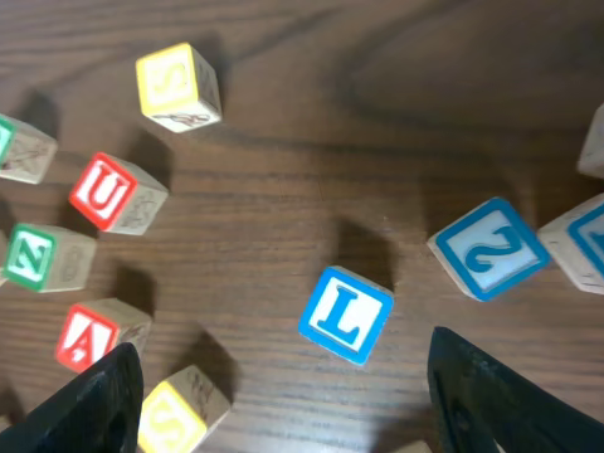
Prompt: Point (316, 162) and point (519, 256): distance? I need it in inches. Roughly is fine. Answer in a sentence.
Response: distance from point (316, 162) to point (519, 256) is roughly 4 inches

Prompt: If I'm looking through this camera, how far away is point (179, 203)? I need it in inches. Roughly is fine. Answer in a sentence.
Response: From where the picture was taken, point (179, 203) is about 9 inches away.

Prompt: I'd like the distance from the camera to point (519, 256). I need it in inches. Roughly is fine. Answer in a sentence.
Response: In this image, the depth of point (519, 256) is roughly 6 inches.

